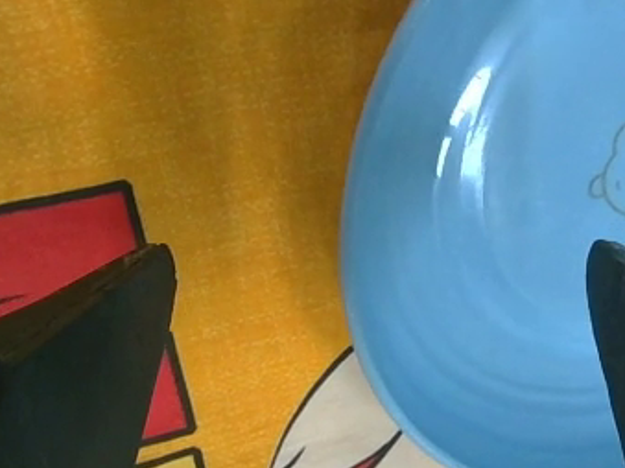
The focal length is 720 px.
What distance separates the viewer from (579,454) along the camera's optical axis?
0.717 feet

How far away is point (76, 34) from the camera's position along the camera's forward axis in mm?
147

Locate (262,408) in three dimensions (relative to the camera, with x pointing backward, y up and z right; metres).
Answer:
(-0.204, -0.047, -0.013)

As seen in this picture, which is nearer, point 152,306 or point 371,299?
point 152,306

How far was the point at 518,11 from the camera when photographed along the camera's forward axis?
158 mm

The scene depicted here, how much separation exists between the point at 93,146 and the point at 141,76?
0.02 metres

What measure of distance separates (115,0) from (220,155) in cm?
4.1

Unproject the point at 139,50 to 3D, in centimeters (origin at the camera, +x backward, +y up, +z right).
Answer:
(-15.2, 3.9, -3.6)

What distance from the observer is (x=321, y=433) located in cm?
21.2

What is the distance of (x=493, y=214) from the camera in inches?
7.32

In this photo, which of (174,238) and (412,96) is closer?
(412,96)

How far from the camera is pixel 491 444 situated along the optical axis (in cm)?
20.3

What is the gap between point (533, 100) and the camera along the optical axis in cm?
17.3

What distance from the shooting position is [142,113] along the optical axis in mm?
158

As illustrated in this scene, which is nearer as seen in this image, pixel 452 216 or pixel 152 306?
pixel 152 306

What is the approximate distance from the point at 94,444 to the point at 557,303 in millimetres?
140

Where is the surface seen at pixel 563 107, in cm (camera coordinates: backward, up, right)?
(-17.6, 3.2, 6.4)

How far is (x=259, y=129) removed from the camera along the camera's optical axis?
16.6cm

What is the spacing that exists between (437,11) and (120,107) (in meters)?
0.07

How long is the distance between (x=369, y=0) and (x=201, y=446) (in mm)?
127

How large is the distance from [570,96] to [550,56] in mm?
13
